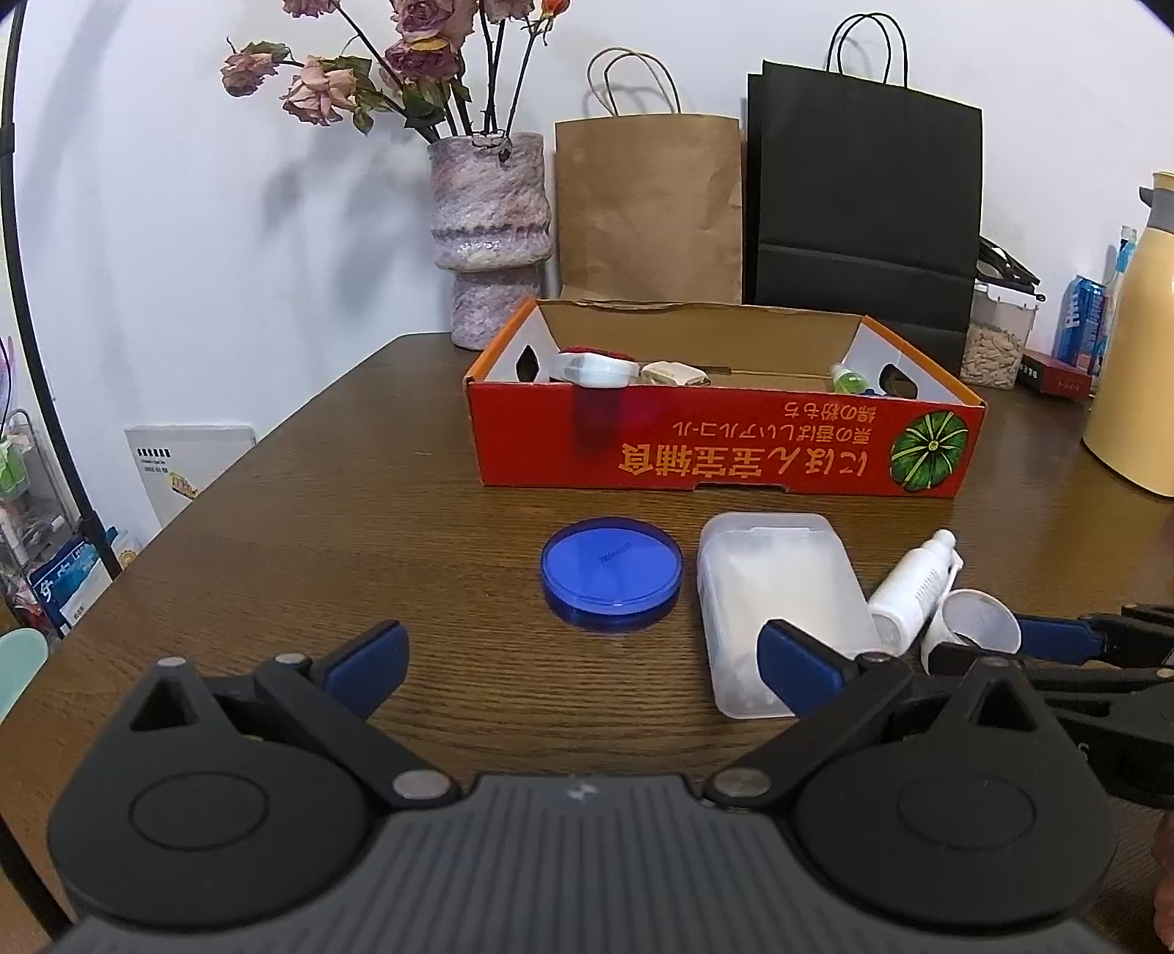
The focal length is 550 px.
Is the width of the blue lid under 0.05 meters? No
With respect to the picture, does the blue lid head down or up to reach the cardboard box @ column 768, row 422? up
